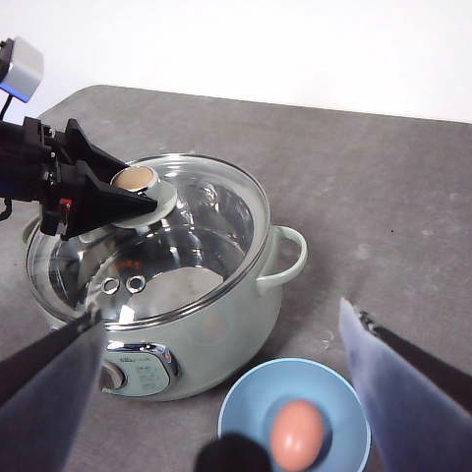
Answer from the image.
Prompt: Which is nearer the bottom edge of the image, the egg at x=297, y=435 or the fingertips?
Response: The egg at x=297, y=435.

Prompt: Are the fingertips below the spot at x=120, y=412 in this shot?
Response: No.

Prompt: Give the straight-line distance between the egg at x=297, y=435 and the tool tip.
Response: 0.274 m.

